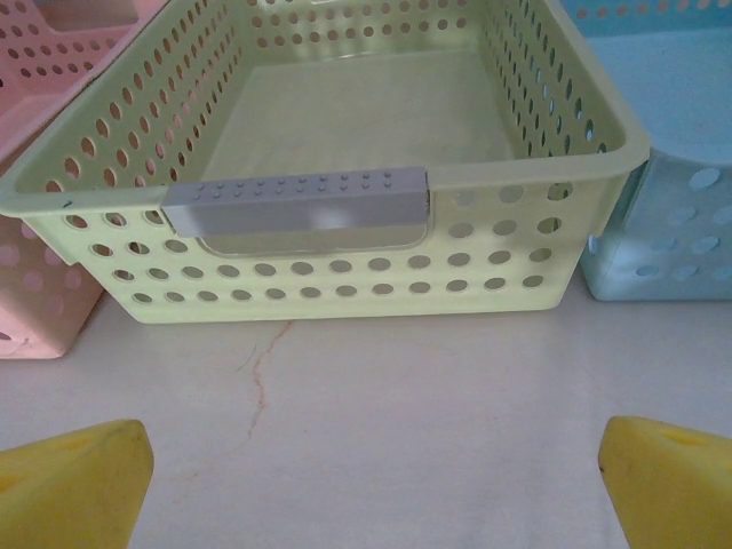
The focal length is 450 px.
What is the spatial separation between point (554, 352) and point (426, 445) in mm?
65

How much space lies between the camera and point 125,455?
0.087 m

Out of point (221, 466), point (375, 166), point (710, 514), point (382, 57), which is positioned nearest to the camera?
point (710, 514)

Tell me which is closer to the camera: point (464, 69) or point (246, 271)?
point (246, 271)

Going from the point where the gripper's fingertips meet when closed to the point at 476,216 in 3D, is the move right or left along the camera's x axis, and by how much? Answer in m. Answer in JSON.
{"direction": "right", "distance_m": 0.034}

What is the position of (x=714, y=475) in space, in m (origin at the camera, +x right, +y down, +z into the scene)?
(0.052, 0.030, 0.067)

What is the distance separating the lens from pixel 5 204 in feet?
0.481

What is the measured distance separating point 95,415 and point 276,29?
0.302m

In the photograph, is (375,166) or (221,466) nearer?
(221,466)

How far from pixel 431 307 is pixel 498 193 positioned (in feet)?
0.213

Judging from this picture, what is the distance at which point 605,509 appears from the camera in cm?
14.2

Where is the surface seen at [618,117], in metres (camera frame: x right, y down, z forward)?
(0.080, -0.050, 0.141)

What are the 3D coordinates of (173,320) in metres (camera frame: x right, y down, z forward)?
(-0.089, 0.021, 0.205)

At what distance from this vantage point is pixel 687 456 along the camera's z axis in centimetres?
7.2

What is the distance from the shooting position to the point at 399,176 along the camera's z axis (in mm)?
136

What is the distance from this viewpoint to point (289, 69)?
1.195 feet

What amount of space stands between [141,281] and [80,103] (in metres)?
0.081

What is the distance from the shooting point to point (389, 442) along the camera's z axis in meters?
0.163

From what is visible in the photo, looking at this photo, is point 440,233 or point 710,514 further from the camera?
point 440,233

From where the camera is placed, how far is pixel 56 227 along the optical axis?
155 mm

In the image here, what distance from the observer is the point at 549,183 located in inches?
5.28

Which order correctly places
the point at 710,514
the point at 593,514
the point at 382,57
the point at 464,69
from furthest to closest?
the point at 382,57 → the point at 464,69 → the point at 593,514 → the point at 710,514

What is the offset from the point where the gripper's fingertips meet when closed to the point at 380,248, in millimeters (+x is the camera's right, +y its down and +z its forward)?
(3, -44, 69)

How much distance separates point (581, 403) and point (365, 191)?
0.113 m

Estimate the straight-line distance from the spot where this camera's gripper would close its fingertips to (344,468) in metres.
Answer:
0.074

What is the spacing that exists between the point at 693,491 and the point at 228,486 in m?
0.140

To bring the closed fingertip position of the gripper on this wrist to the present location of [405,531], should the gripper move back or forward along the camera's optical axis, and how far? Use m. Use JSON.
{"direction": "forward", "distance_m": 0.050}
